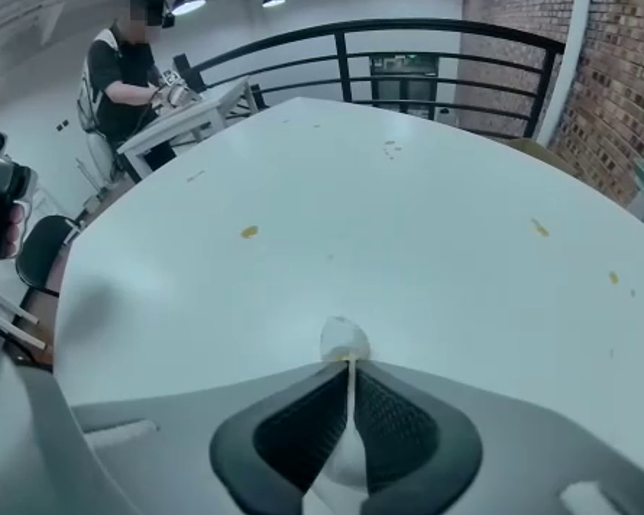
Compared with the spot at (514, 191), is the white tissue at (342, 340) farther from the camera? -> No.
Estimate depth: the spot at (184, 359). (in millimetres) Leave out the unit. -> 134
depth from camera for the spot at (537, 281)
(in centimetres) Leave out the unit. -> 10.3
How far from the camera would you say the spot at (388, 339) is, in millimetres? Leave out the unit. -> 113
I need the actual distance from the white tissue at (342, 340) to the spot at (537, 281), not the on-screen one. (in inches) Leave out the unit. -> 5.3
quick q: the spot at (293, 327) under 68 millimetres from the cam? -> No.
